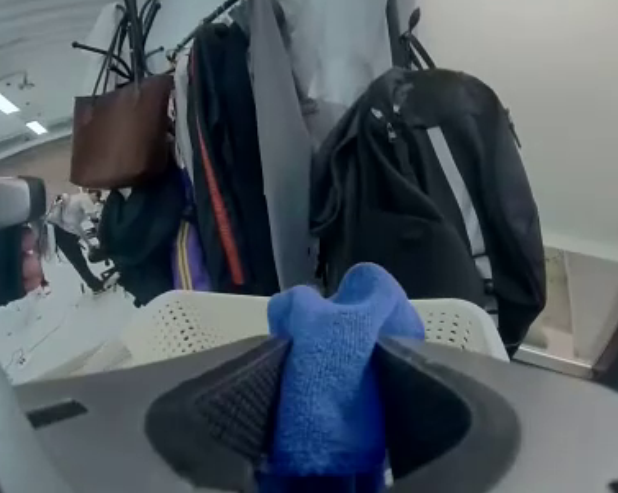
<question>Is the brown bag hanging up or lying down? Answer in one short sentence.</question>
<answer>The brown bag is hanging up.</answer>
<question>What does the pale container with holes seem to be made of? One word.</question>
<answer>Plastic</answer>
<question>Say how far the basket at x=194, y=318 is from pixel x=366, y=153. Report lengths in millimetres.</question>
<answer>The actual distance between the basket at x=194, y=318 and pixel x=366, y=153 is close to 320 millimetres.</answer>
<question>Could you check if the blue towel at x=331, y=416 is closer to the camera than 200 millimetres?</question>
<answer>yep</answer>
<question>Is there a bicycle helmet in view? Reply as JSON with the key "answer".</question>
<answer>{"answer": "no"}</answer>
